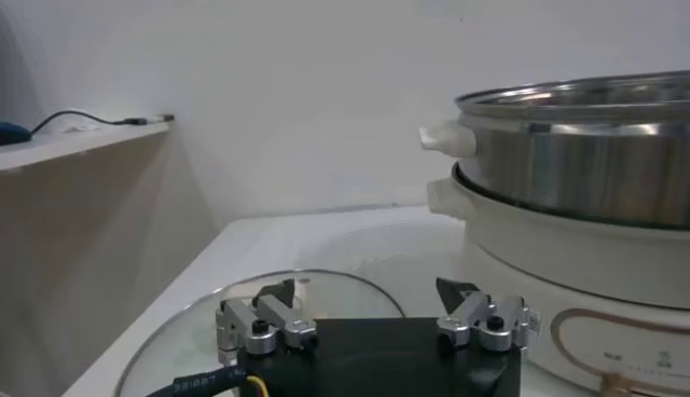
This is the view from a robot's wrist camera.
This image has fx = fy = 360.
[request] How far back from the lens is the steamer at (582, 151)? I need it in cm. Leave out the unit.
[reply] 22.8
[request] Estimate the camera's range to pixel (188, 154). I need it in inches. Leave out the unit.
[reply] 29.6
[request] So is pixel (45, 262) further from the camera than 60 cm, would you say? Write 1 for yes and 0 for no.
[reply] 1
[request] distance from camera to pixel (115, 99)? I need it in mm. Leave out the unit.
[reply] 731
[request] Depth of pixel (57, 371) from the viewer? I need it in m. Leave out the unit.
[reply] 1.027
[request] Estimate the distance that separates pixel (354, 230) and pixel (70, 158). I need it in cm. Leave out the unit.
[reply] 65.7
